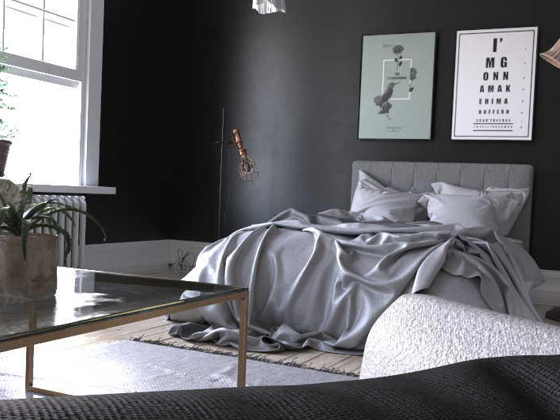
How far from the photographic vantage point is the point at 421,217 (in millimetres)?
6656

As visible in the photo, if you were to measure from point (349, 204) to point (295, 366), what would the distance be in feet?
12.3

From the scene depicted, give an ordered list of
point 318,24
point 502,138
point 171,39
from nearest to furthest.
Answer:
point 502,138 < point 318,24 < point 171,39

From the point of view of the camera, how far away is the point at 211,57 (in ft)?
26.5

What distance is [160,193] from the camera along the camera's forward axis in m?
8.16

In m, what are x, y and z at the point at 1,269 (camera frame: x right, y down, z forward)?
(-0.83, 0.18, 2.14)

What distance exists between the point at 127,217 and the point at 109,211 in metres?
0.30

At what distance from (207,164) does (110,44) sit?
1679mm

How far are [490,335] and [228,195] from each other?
7.32 meters

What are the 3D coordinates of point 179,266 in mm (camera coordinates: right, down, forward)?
(-1164, 659, 8236)

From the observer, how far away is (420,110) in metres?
6.91

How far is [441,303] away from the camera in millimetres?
835

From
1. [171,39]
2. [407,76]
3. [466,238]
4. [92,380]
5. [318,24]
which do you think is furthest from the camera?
[171,39]

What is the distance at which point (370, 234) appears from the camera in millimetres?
4626

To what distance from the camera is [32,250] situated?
7.07 feet

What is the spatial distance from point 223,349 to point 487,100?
3.88 meters

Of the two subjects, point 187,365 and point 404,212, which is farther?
point 404,212

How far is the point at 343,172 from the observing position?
7338mm

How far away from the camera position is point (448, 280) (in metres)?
4.05

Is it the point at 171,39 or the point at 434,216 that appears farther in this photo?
the point at 171,39

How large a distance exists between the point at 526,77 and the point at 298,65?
7.92 feet

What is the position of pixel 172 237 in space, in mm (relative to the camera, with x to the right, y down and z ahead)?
(-1260, 322, 8337)

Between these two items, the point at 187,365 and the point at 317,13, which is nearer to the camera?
the point at 187,365
